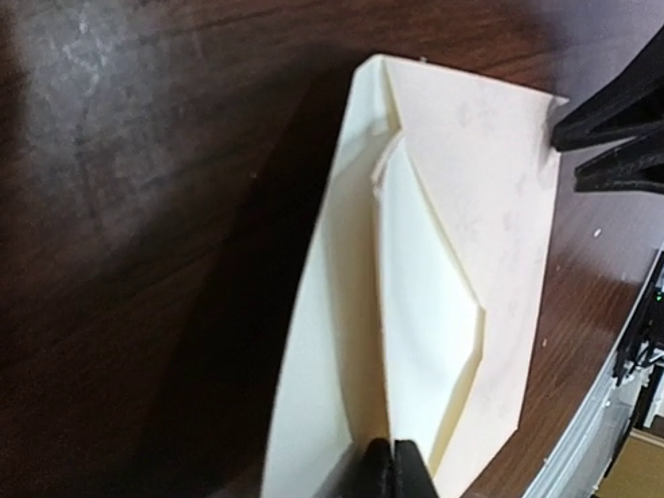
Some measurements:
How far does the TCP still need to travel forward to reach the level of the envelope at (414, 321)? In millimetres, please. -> about 27 millimetres
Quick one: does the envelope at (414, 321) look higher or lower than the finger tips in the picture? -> higher
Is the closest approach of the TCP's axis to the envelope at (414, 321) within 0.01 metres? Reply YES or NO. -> NO
